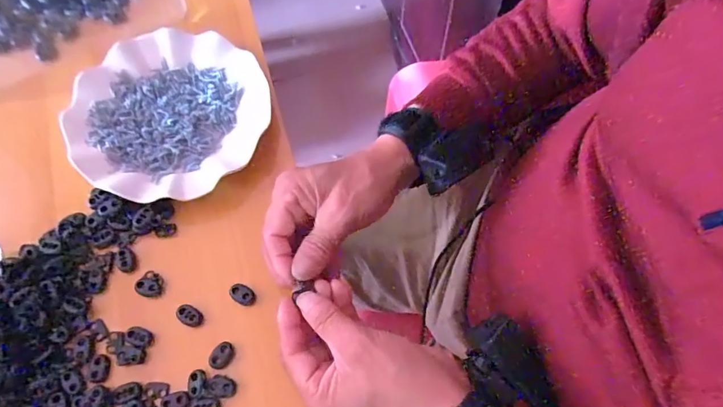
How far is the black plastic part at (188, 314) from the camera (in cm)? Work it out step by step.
Edges: (175, 315), (203, 315)
Real size ~ 2.3 cm
Size in pixels = 203 - 175 = 28 px
Focal length ~ 440 px
Depth = focal length * real size / size in pixels = 440 * 2.3 / 28 = 36.1 cm
